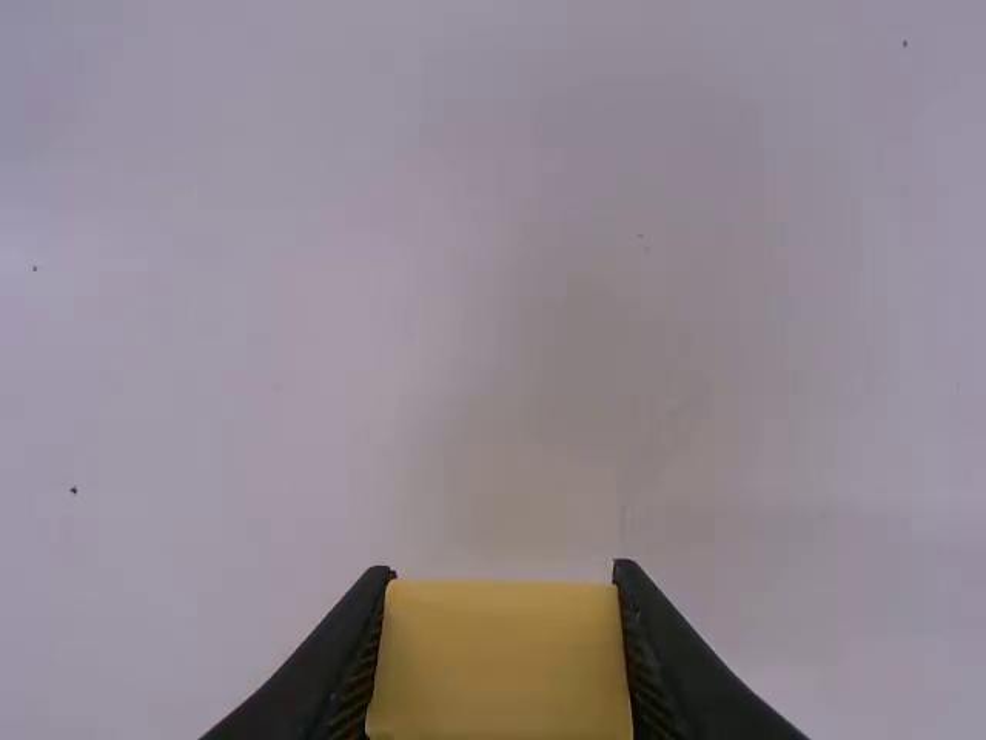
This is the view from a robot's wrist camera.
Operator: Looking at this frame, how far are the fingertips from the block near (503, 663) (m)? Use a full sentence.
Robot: The Euclidean distance from the gripper fingertips to the block near (503, 663) is 0.019 m.
